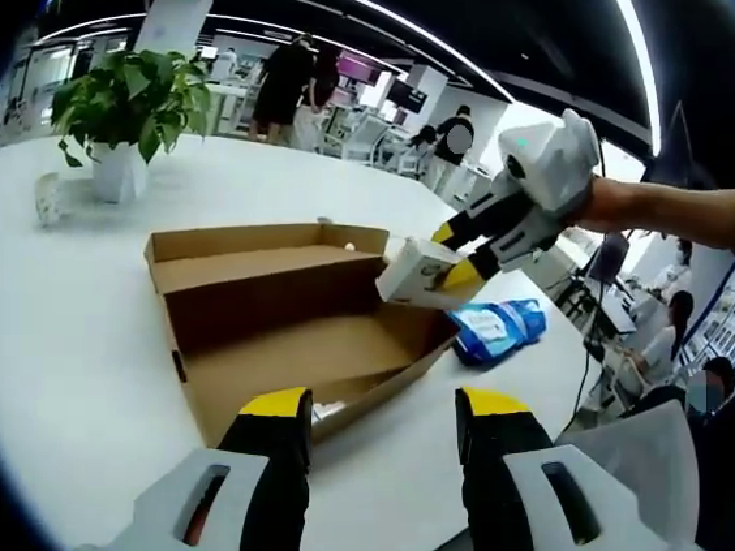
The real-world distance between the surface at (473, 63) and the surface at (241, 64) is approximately 4.38 meters.
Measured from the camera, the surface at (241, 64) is 3.70 meters away.
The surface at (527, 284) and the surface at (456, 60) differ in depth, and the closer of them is the surface at (527, 284).
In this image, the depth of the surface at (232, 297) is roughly 0.25 meters.
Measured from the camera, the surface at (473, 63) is 3.69 meters away.
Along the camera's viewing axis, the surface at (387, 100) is 3.38 meters out.
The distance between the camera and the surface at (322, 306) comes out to 0.37 meters.
